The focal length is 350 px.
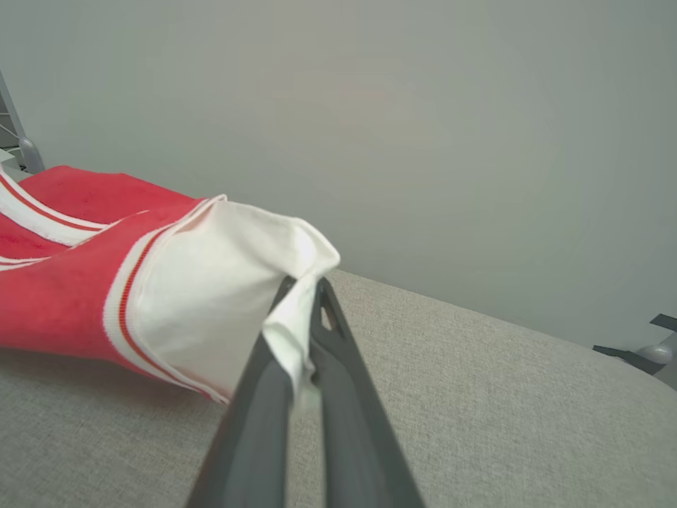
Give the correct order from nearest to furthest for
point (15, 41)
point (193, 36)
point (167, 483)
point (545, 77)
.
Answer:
point (167, 483) → point (545, 77) → point (193, 36) → point (15, 41)

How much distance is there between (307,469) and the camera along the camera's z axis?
191 mm

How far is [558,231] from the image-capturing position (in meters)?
0.470

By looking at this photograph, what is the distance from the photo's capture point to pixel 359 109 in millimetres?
435

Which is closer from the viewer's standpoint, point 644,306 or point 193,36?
point 193,36

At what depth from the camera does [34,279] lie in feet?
0.506

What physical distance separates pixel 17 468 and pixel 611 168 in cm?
56.9

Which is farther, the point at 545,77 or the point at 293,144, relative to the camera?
the point at 293,144

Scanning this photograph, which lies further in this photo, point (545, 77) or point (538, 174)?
point (538, 174)

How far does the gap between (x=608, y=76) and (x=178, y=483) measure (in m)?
0.491

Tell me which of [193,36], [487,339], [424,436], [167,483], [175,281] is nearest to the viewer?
[175,281]

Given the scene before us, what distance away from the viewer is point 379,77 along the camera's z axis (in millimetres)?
407

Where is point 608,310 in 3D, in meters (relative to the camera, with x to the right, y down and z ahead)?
(0.374, 0.078, 0.521)

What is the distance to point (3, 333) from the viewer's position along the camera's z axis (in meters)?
0.152

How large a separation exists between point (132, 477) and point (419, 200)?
0.434 m

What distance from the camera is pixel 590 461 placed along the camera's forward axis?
0.799 ft

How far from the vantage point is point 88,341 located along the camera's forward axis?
140mm

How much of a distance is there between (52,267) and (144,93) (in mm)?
453

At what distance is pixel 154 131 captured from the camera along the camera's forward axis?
1.748ft

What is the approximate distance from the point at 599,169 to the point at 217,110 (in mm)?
482

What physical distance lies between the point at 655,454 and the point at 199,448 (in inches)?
12.39

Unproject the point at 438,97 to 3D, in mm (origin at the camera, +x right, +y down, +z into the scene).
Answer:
(112, -178, 407)

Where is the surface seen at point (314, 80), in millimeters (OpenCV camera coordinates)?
(-30, -215, 426)
